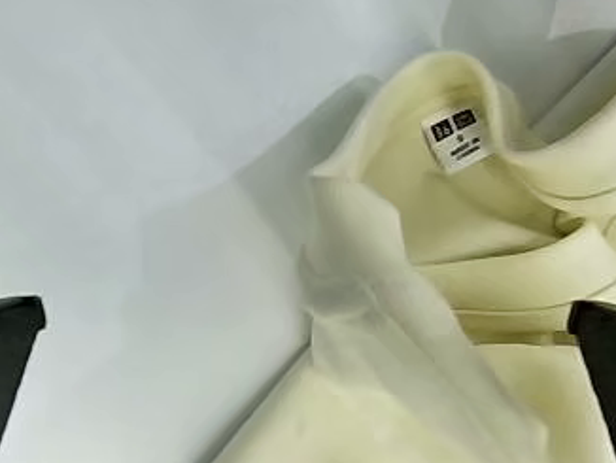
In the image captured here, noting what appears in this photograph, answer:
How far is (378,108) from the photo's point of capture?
0.129 meters

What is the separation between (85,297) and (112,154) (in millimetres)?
32

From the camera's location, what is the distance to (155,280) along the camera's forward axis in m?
0.132

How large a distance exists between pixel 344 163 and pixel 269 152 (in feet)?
0.118

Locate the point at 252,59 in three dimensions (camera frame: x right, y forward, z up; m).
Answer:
(-0.013, 0.138, 0.040)

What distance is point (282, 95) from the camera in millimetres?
142

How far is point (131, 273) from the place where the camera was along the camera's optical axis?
0.130 meters

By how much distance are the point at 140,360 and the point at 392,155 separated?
7.8 centimetres

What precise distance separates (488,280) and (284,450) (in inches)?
2.64

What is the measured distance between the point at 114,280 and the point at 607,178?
0.110 metres

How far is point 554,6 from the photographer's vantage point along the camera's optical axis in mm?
177

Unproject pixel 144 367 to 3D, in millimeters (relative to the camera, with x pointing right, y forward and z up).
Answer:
(-38, 132, -32)

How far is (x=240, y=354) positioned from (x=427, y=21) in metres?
0.101

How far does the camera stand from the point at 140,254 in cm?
13.1

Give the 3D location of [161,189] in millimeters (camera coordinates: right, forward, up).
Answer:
(-33, 132, 9)

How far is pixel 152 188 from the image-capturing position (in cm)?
13.1

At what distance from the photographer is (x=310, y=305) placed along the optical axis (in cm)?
14.7

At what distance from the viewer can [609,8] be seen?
0.612 feet
